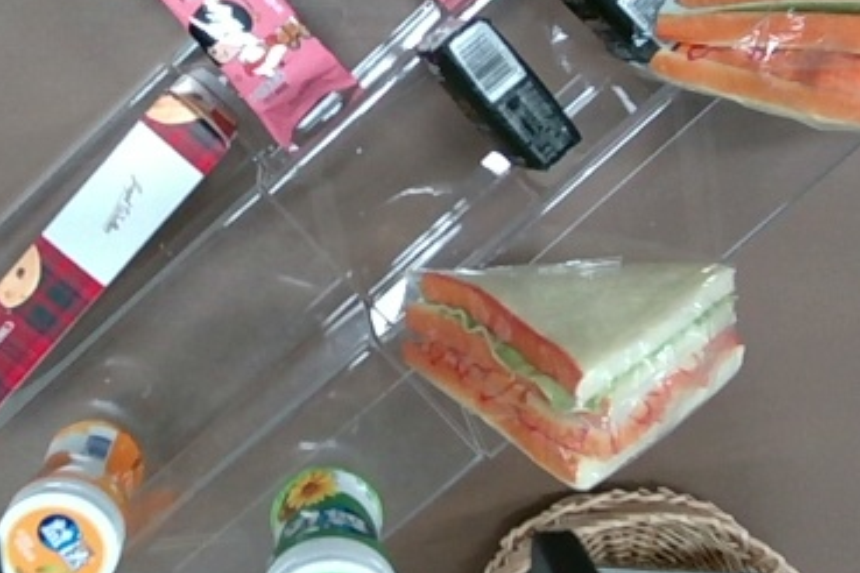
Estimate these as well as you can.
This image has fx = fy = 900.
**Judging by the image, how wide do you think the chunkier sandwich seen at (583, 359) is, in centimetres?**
about 13.2 centimetres

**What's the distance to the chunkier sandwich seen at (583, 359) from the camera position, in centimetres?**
about 29.7 centimetres

